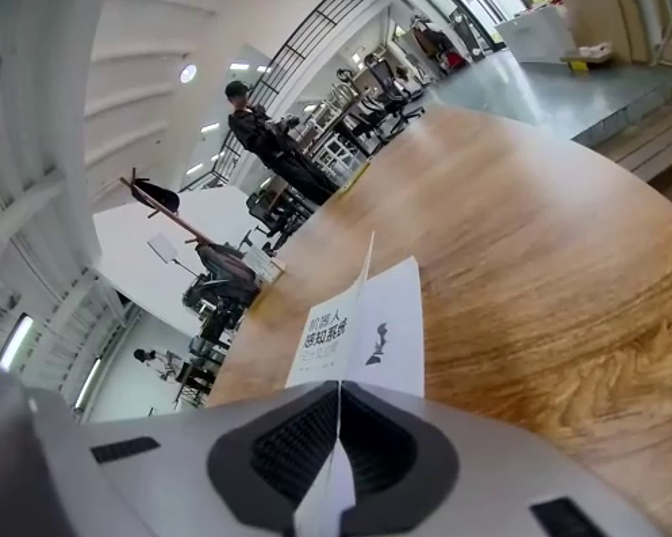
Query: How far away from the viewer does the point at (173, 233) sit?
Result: Seen from the camera, the point at (173, 233) lies at a depth of 305.9 centimeters.
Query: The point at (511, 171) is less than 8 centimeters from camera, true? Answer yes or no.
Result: No.
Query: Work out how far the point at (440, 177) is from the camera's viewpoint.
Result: The distance from the camera to the point at (440, 177) is 27.9 centimeters.
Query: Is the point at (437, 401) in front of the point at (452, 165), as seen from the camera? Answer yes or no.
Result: Yes.
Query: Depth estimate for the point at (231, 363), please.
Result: Along the camera's viewing axis, the point at (231, 363) is 56.2 centimeters out.
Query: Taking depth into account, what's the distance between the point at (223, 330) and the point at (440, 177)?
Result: The straight-line distance between the point at (223, 330) and the point at (440, 177) is 183.8 centimeters.
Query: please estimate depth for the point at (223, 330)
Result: In this image, the depth of the point at (223, 330) is roughly 157.6 centimeters.
